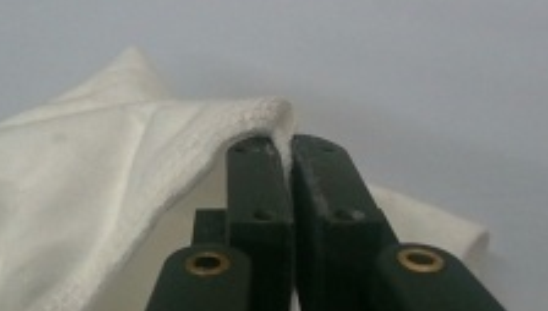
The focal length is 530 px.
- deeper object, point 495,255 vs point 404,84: Point 404,84.
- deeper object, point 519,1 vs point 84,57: Point 84,57.
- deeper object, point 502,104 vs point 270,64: Point 270,64.
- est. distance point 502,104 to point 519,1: 2 inches.
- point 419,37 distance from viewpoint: 8 inches.
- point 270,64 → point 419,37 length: 2 inches.
